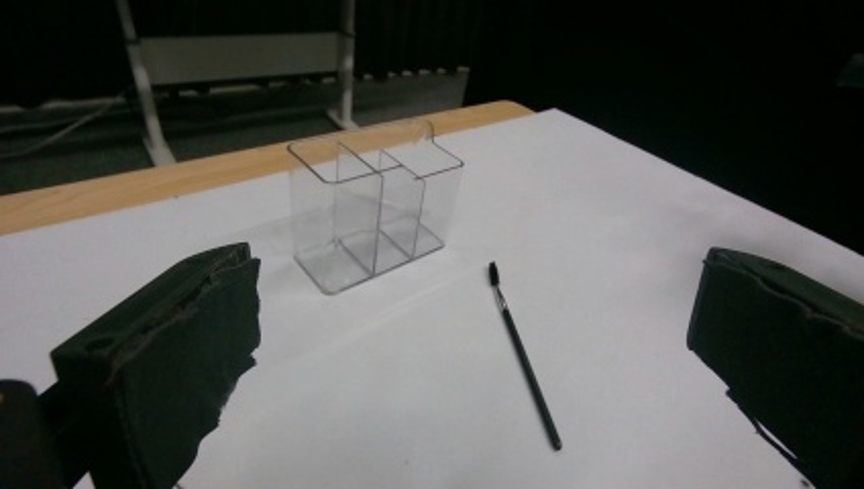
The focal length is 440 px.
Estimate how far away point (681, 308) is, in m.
0.395
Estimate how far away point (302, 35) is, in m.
1.679
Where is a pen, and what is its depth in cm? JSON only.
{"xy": [494, 269], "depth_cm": 38.7}
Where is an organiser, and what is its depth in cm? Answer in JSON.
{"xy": [375, 178], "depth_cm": 30.2}
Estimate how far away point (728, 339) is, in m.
0.081
